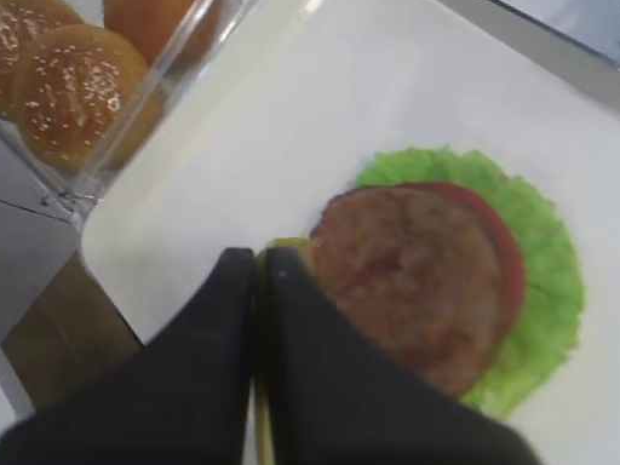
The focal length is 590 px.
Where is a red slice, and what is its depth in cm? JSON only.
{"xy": [507, 250], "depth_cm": 24.6}
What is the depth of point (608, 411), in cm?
24.3
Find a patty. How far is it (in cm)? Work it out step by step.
Location: (406, 258)
Edge pixels: (332, 201), (500, 339)
Apparent size = sqrt((500 - 332)^2 + (339 - 201)^2) = 217 px
Actual size: about 8.8 cm
Depth = focal length * actual size / apparent size = 590 * 8.8 / 217 = 23.9 cm
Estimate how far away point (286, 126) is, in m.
0.34
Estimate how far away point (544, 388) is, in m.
0.26
